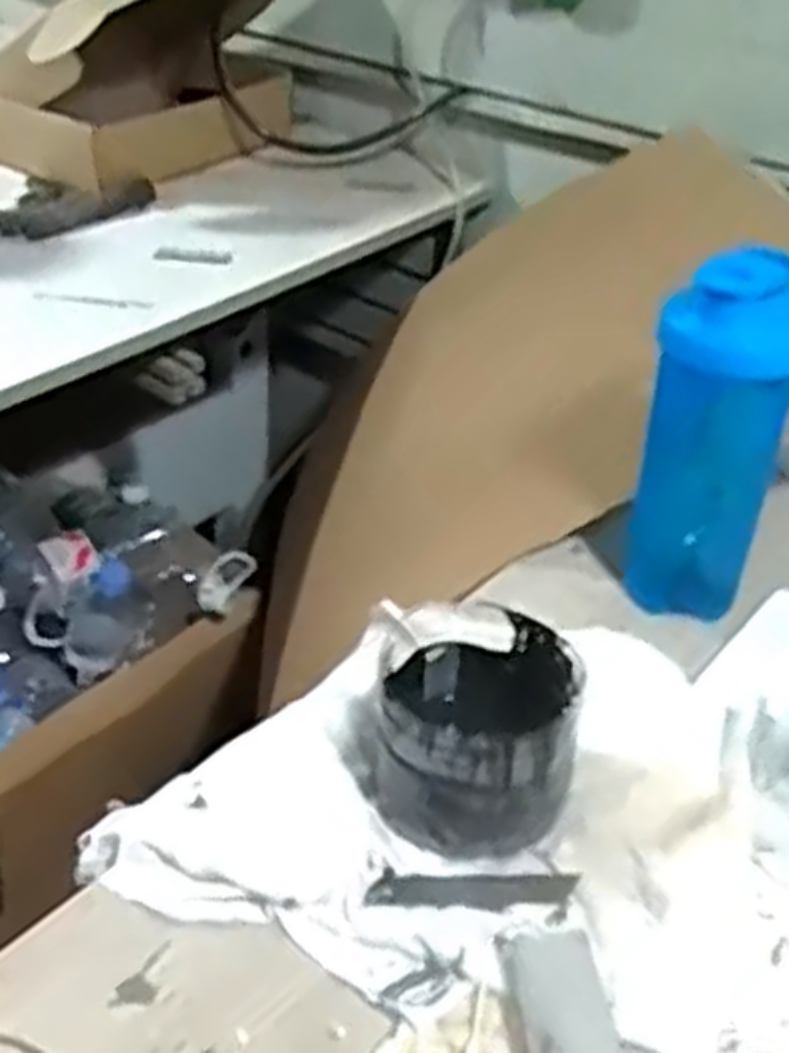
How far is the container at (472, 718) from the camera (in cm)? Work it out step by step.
Endpoints: (490, 605), (488, 858)
Physical size ≈ 12.9 cm
Size in the image = √((490 - 488)² + (858 - 605)²) = 253 px
Focal length ≈ 1220 px
Depth = focal length × physical size / size in the image = 1220 × 12.9 / 253 = 62.2 cm
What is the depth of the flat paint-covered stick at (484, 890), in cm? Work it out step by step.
Endpoints: (368, 889), (572, 893)
Physical size ≈ 9.8 cm
Size in the image = √((572 - 368)² + (893 - 889)²) = 204 px
Depth = focal length × physical size / size in the image = 1220 × 9.8 / 204 = 58.6 cm
